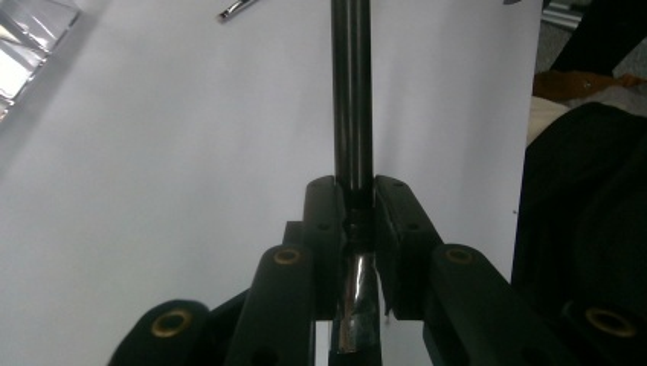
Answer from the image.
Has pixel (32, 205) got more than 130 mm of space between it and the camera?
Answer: Yes
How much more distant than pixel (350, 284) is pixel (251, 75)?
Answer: Around 139 mm
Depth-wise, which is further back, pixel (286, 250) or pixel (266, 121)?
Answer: Pixel (266, 121)
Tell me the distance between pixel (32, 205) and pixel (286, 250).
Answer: Around 205 mm
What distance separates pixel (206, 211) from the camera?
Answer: Around 197 mm
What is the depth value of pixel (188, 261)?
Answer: Around 187 mm
